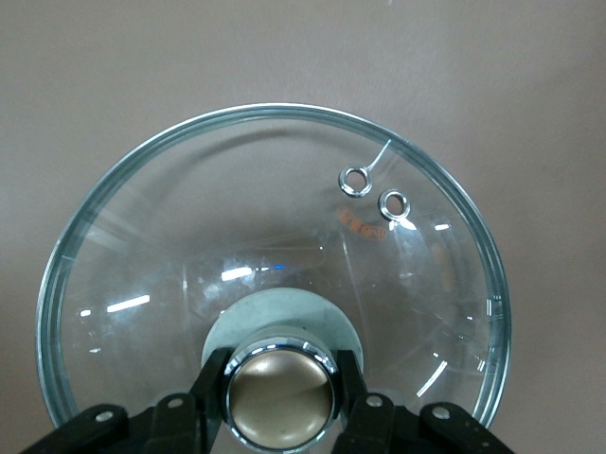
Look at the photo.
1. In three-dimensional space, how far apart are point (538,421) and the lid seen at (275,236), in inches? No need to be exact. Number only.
9
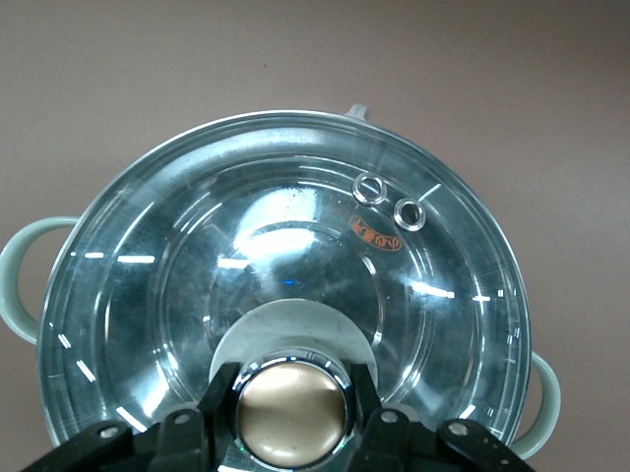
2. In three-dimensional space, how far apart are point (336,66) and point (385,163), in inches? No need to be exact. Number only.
7
